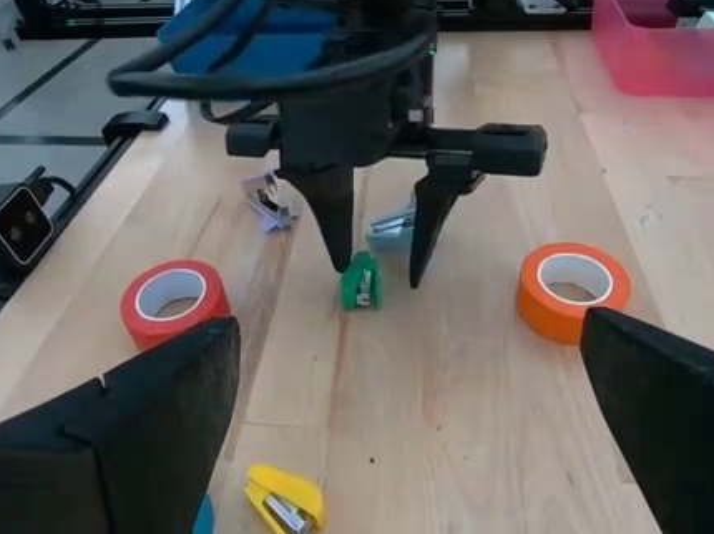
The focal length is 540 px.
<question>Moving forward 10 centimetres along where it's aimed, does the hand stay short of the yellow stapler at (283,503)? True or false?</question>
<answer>False.</answer>
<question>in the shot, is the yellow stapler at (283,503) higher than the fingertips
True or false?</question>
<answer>False.</answer>
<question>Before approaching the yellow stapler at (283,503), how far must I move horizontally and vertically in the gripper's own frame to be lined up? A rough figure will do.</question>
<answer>Shift 4 centimetres left and 14 centimetres down.</answer>
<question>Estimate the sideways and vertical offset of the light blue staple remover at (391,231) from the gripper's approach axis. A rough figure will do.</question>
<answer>Shift 1 centimetre right and 7 centimetres down.</answer>
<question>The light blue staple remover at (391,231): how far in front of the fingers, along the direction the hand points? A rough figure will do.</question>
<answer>Approx. 24 centimetres.</answer>
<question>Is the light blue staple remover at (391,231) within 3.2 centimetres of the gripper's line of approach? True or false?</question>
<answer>False.</answer>
